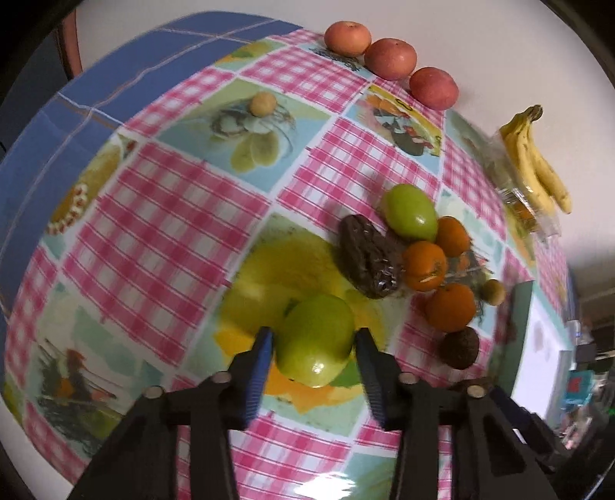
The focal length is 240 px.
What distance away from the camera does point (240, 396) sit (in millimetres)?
67

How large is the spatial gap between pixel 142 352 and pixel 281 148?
0.175 m

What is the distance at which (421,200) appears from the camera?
15.0cm

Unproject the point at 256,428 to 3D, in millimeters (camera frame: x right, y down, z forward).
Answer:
(-33, 94, 116)

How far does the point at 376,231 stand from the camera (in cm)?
14.5

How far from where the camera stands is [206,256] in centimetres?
13.4

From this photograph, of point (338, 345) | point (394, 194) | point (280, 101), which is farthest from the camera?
point (280, 101)

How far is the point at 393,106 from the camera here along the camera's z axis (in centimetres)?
22.3

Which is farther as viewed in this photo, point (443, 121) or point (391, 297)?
point (443, 121)

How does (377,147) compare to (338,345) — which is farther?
(377,147)

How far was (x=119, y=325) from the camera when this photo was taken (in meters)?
0.107

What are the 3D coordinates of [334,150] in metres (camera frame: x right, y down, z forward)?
(0.020, -0.101, 0.180)

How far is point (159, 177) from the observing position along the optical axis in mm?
134

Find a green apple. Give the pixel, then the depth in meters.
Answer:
[315, 346], 0.102 meters

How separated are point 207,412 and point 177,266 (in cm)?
9.9

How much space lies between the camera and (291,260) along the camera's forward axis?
0.147 meters

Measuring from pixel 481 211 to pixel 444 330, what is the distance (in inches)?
6.53

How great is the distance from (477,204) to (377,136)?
0.141m
